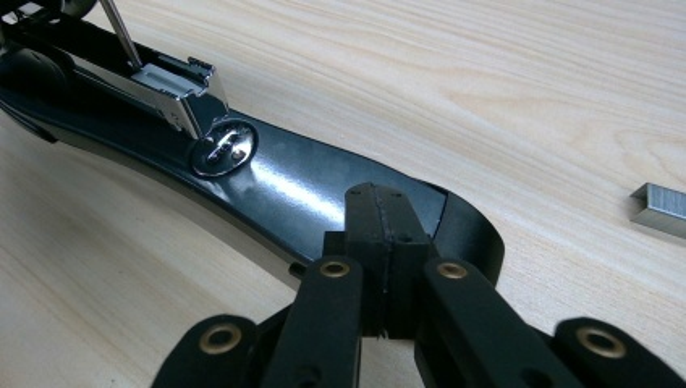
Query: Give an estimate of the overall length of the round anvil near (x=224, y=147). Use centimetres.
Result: 2.7cm.
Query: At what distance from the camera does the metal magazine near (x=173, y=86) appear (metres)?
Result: 0.118m.
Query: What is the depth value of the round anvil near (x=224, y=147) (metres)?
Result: 0.131m.
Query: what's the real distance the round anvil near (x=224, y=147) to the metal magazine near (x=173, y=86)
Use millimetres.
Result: 26mm.
